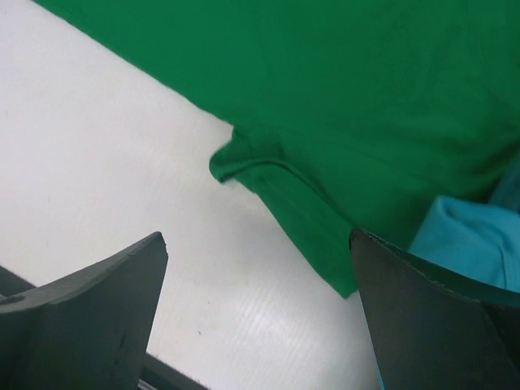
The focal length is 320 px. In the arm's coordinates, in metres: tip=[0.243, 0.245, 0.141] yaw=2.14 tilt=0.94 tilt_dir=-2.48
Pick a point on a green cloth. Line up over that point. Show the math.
Green cloth: at (369, 109)
Spot straight below the gripper: (278, 227)
Gap right in the picture ≈ 0.078 m
Gap up in the picture ≈ 0.101 m
Picture right, in the arm's axes = (cos(yaw), sin(yaw)) = (cos(2.14), sin(2.14)) = (-0.539, 0.842)
Picture up, in the arm's axes = (-sin(yaw), cos(yaw)) = (-0.842, -0.539)
Move = gap right × picture right + gap up × picture up = 0.078 × (-0.539, 0.842) + 0.101 × (-0.842, -0.539) = (-0.127, 0.011) m
New position = tip + move = (0.243, 0.245) + (-0.127, 0.011) = (0.116, 0.256) m
Length of the move = √((-0.127)² + 0.011²) = 0.127 m
Lined up before moving (within 0.02 m)? 0.127 ≥ 0.02, so no
